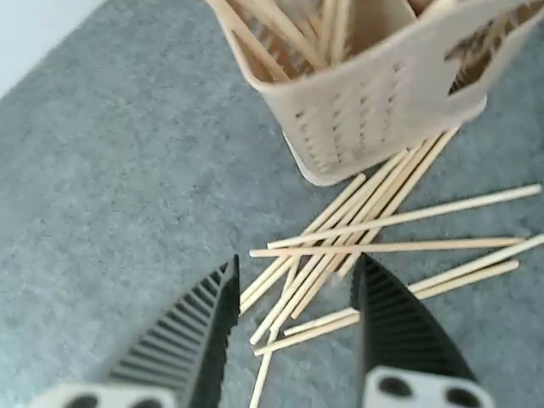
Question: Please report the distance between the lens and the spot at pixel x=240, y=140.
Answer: 32.3 centimetres

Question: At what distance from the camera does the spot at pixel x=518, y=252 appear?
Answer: 26.4 centimetres

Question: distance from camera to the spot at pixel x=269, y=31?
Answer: 19.3 centimetres

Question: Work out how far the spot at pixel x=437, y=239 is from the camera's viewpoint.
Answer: 27.7 centimetres

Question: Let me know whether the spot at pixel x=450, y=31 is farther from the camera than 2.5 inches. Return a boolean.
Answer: True

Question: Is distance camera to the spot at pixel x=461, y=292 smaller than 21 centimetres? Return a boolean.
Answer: False

